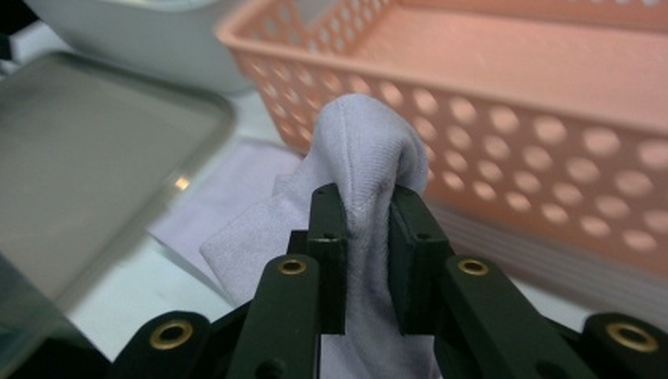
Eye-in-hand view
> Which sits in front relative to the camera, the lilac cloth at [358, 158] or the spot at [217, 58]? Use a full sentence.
Checking the lilac cloth at [358, 158] against the spot at [217, 58], the one with less depth is the lilac cloth at [358, 158].
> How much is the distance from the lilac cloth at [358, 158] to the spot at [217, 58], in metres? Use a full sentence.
The segment joining the lilac cloth at [358, 158] and the spot at [217, 58] has a length of 0.209 meters.
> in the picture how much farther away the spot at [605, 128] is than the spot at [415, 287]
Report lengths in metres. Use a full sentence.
Subtracting the depth of the spot at [415, 287] from that of the spot at [605, 128] gives 0.031 meters.
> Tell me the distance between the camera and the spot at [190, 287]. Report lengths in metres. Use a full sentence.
The spot at [190, 287] sits 0.185 meters from the camera.
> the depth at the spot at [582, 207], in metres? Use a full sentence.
From where the picture was taken, the spot at [582, 207] is about 0.137 meters away.
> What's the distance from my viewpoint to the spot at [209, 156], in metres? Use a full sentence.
The camera is separated from the spot at [209, 156] by 0.243 meters.
